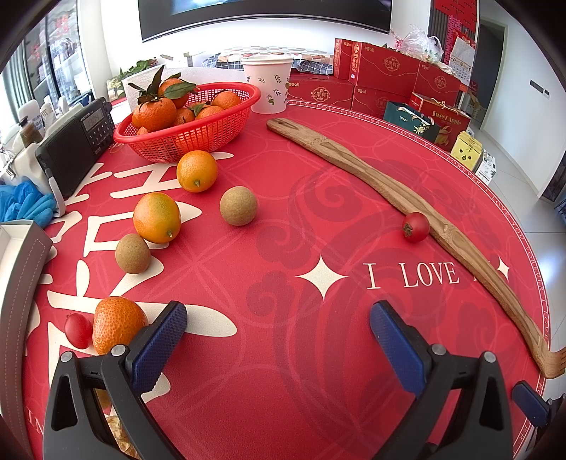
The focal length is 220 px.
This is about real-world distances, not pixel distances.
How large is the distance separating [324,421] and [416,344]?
0.058m

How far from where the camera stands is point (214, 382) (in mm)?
89

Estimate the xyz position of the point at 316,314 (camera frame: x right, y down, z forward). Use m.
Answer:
(0.021, 0.039, 0.111)

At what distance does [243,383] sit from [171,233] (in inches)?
3.77

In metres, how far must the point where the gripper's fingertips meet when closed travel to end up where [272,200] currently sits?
0.073

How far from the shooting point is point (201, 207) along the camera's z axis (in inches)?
6.19

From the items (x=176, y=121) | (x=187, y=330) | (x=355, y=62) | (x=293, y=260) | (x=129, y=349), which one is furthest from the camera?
(x=355, y=62)

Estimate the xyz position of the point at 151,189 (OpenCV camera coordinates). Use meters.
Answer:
(-0.117, -0.049, 0.174)

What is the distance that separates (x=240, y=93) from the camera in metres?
0.225

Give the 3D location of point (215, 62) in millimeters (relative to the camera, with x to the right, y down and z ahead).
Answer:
(-380, -1095, 950)

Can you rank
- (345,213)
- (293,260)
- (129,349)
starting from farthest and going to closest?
(345,213), (293,260), (129,349)

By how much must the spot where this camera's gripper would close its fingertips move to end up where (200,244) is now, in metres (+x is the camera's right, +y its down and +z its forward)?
(-0.050, -0.033, 0.007)

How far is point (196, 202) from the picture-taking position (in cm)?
16.0

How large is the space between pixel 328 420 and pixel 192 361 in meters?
0.075

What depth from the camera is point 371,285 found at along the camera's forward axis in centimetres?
12.0

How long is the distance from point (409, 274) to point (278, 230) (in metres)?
0.093

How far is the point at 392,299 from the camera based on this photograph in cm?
11.4

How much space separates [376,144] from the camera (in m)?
0.221

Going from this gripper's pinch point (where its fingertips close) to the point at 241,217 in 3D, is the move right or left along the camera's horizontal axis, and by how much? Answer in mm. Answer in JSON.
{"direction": "left", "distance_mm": 22}

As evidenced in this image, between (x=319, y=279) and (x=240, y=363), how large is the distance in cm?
6.4

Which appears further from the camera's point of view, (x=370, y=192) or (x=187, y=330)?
(x=370, y=192)

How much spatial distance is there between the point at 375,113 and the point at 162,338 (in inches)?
55.18

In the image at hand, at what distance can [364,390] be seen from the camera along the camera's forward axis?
85 mm

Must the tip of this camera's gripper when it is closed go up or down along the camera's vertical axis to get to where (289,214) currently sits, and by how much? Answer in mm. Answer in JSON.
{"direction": "up", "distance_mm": 54}

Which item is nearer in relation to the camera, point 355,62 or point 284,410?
point 284,410

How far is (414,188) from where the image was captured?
0.573ft

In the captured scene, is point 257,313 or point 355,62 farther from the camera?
point 355,62
